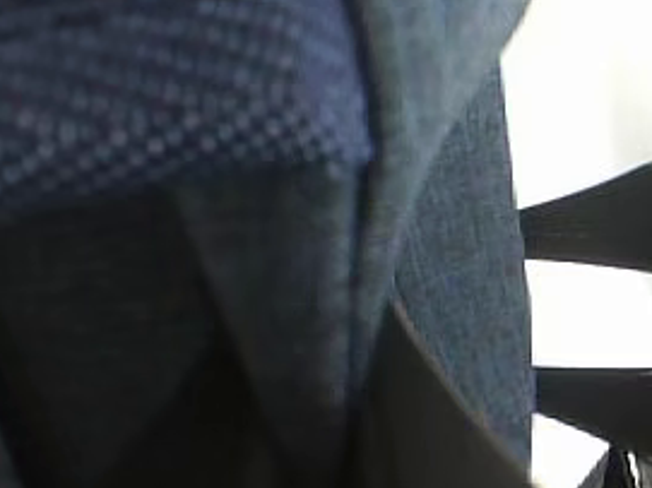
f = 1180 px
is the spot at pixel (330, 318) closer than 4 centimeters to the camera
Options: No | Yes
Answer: No
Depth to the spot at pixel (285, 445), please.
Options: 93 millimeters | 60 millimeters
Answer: 93 millimeters
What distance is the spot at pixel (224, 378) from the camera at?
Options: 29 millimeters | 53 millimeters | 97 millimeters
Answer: 97 millimeters
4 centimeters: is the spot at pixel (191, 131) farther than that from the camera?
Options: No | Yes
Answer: Yes
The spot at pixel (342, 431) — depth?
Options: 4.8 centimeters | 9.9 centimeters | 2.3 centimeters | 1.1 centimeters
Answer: 9.9 centimeters
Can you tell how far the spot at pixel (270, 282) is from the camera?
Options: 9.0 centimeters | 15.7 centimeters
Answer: 9.0 centimeters
